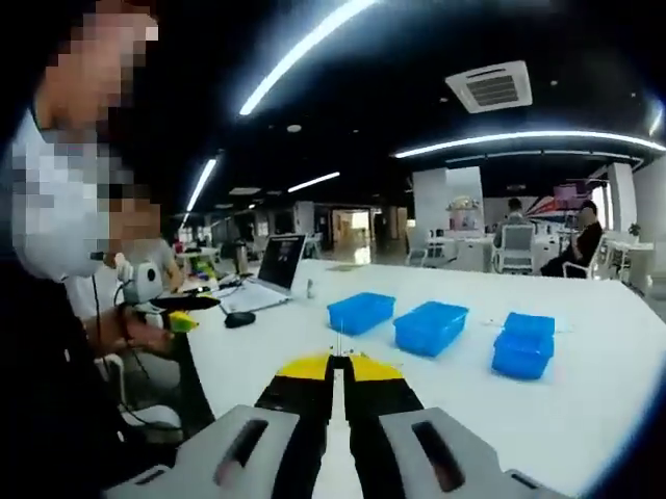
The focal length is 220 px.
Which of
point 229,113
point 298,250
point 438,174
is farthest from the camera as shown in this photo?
point 438,174

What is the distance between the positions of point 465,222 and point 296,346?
156.62 inches

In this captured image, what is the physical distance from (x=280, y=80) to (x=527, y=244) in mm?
3326

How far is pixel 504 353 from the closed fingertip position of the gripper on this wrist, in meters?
0.322

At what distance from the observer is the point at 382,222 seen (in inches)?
198.48

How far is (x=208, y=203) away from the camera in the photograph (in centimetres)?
492.9

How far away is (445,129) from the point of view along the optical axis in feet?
9.243

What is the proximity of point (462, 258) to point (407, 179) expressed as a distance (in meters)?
2.969

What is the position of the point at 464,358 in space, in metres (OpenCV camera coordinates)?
(0.245, 0.207, 0.337)

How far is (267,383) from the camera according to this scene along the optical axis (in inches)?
12.63

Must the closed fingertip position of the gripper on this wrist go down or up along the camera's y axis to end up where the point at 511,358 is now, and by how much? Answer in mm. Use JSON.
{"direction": "down", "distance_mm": 124}

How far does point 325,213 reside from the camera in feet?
16.536

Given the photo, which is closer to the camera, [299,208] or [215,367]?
[215,367]

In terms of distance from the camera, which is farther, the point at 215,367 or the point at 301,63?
the point at 301,63

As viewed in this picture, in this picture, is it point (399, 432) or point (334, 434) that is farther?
point (334, 434)

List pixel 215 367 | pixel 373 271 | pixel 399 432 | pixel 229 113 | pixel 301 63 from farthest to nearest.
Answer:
pixel 229 113
pixel 301 63
pixel 373 271
pixel 215 367
pixel 399 432

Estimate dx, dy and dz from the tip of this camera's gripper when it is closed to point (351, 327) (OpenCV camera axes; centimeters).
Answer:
(2.1, 13.1, 38.2)

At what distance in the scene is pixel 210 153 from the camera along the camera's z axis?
10.771ft

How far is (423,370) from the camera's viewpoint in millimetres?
330

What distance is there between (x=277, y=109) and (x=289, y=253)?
2504mm

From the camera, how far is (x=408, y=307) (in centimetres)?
65.3

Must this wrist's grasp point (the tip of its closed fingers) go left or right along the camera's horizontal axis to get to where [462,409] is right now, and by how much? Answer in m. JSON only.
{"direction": "right", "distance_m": 0.166}

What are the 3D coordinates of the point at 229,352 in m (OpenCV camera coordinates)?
(-0.244, 0.230, 0.414)

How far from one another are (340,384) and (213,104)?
303.5 cm

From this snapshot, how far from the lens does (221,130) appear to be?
8.643 ft

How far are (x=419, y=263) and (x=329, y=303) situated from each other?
2345 mm

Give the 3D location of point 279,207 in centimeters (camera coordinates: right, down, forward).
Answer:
(-140.1, -104.9, 509.1)
